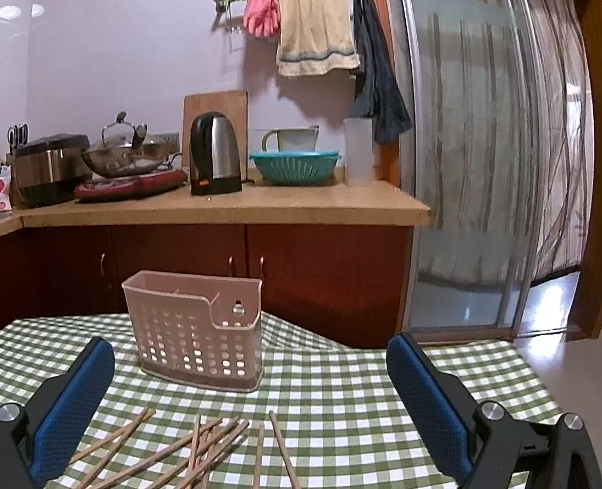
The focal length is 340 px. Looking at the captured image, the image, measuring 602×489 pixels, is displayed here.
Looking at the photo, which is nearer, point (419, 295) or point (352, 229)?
point (352, 229)

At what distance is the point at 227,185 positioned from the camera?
2.958 feet

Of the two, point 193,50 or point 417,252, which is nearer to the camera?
point 193,50

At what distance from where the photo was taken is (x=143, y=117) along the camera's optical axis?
1.215 metres

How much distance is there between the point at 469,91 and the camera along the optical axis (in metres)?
1.356

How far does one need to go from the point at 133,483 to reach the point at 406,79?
1.474 metres

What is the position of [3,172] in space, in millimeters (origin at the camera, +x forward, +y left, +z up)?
(878, 1104, 283)

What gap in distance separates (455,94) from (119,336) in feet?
5.307

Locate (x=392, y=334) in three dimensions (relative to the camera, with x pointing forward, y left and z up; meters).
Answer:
(0.804, -0.233, -0.221)

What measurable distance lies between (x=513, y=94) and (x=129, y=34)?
1.823m

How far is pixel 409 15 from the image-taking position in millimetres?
1126

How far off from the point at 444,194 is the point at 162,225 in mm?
1278

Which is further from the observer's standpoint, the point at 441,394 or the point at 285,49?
the point at 285,49

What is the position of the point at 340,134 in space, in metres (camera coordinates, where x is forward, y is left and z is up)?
(1.209, -0.155, 0.407)

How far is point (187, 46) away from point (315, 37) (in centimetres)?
52.0

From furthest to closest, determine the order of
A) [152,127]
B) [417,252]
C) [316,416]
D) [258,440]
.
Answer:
[417,252] > [152,127] > [316,416] > [258,440]

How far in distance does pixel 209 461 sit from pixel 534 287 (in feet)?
6.365

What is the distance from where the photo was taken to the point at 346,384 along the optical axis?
0.444 m

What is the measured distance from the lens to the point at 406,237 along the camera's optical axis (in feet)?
2.405

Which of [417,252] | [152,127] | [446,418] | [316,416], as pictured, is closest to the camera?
[446,418]

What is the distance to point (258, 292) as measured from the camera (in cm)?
42.4

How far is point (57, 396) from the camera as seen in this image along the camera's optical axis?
67mm

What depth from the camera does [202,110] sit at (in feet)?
3.862
